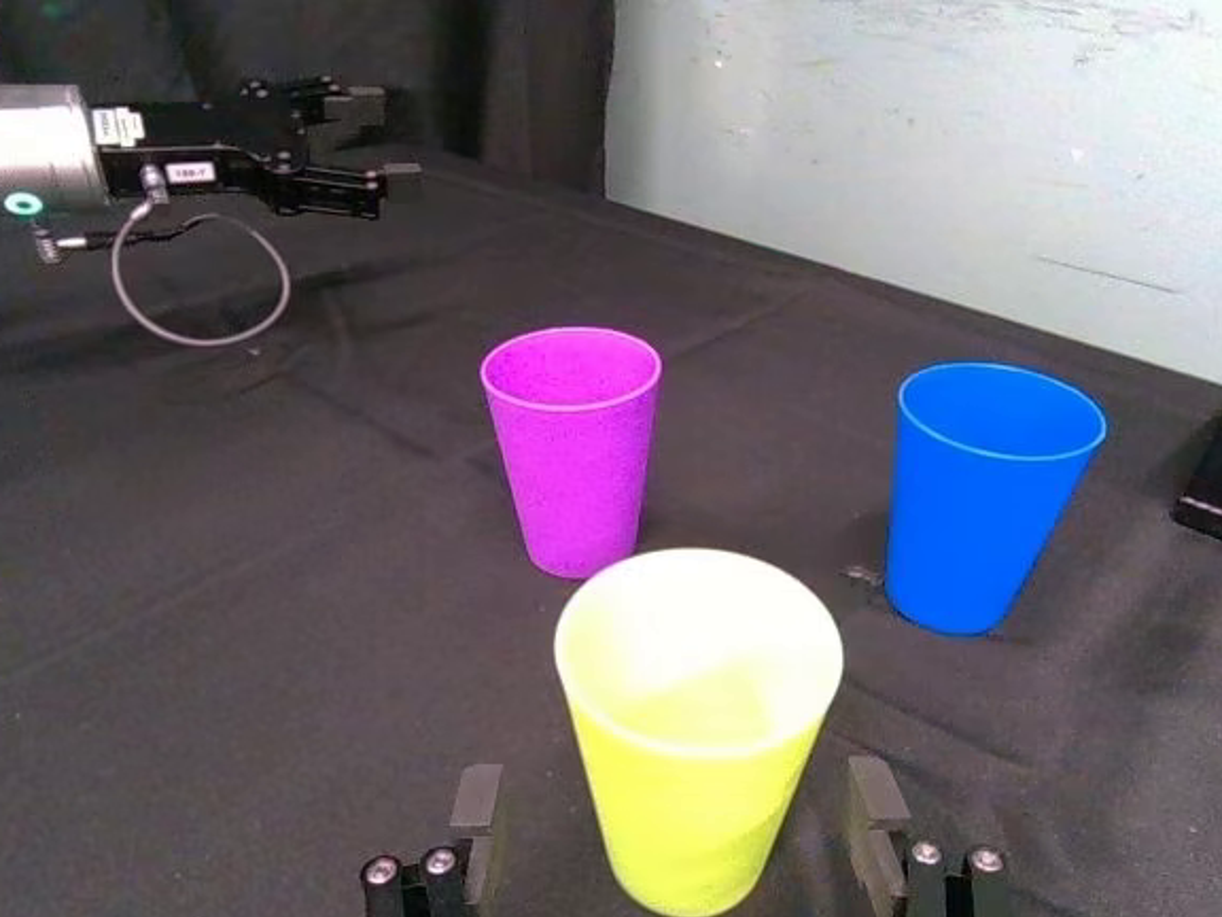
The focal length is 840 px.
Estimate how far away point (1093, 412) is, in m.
0.27
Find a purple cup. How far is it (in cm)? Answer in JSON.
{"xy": [573, 419], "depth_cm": 27.3}
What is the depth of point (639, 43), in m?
0.97
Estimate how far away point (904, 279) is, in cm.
84.4
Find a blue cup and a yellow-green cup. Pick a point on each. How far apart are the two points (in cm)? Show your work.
Blue cup: at (974, 414), depth ~ 30.1 cm
Yellow-green cup: at (701, 656), depth ~ 22.0 cm
Difference in the image plane ~ 13.0 cm
Depth difference = 30.1 - 22.0 = 8.1 cm
Total distance = sqrt(difference in the image plane**2 + depth difference**2) = sqrt(13.0**2 + 8.1**2) = 15.3 cm
